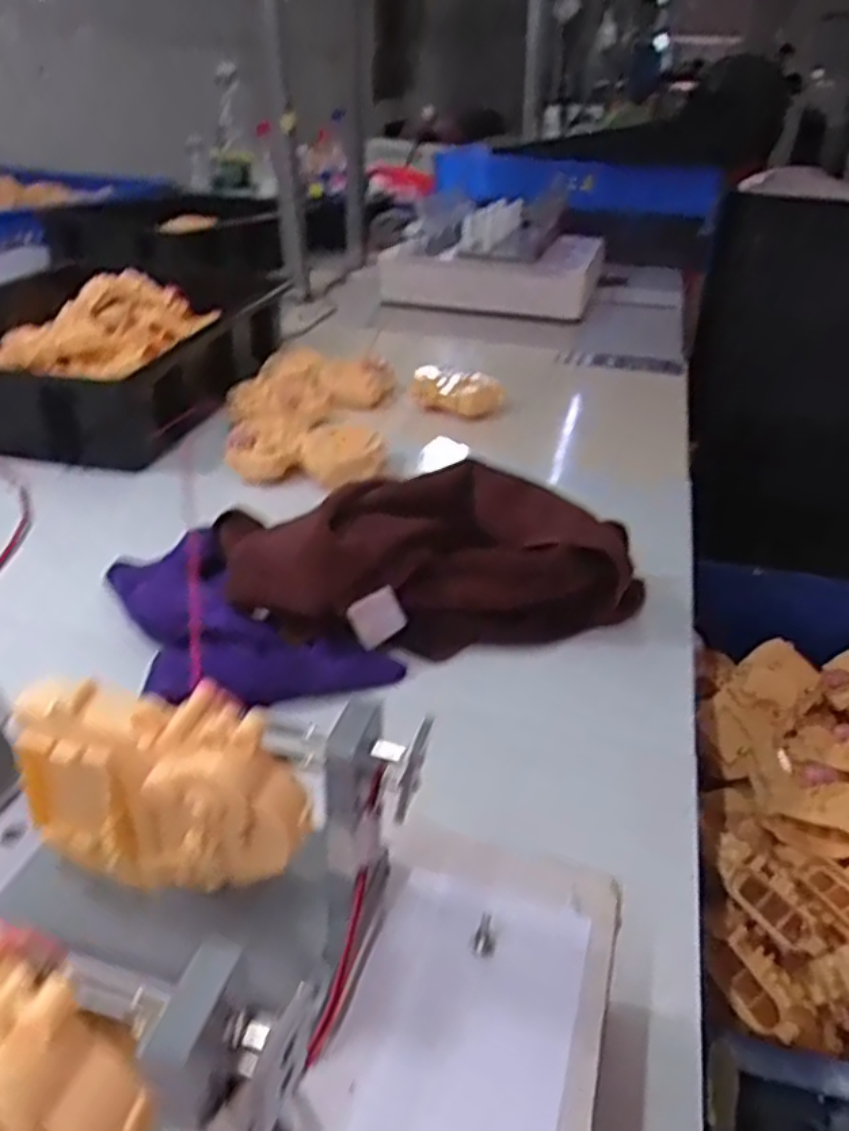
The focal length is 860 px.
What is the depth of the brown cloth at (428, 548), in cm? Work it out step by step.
Endpoints: (228, 598), (626, 532)
Actual size ~ 27.7 cm
Size in the image = sqrt((626 - 228)**2 + (598 - 532)**2) = 403 px
Distance from the camera = focal length * actual size / size in the image = 860 * 27.7 / 403 = 59.1 cm
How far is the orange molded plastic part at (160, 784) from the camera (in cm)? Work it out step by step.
Endpoints: (20, 784), (304, 786)
Actual size ~ 9.2 cm
Size in the image = sqrt((304 - 20)**2 + (786 - 784)**2) = 284 px
Distance from the camera = focal length * actual size / size in the image = 860 * 9.2 / 284 = 27.9 cm
